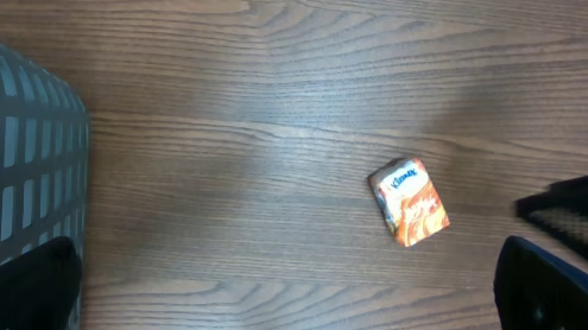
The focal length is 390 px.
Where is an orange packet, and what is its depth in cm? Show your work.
Pixel: (410, 203)
Opposite edges: (383, 212), (433, 187)
Span in pixels = sqrt((433 - 383)^2 + (212 - 187)^2) = 56 px
Real span ≈ 5.4 cm
Distance from the camera = focal length * real span / span in pixels = 390 * 5.4 / 56 = 37.6 cm
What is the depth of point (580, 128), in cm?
42.5
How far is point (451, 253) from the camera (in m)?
0.41
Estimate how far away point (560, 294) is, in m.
0.07
